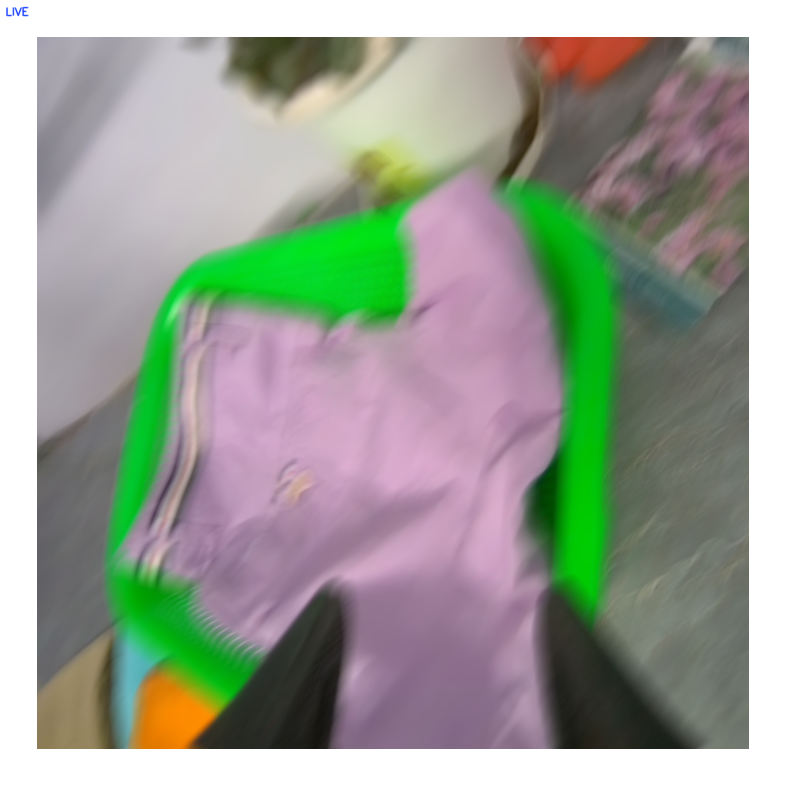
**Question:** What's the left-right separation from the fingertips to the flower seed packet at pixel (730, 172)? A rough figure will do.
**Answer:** 16 centimetres to the right

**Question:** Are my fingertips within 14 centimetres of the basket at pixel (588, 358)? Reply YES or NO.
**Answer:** YES

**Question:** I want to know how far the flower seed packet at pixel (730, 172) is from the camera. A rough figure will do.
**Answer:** 22 centimetres

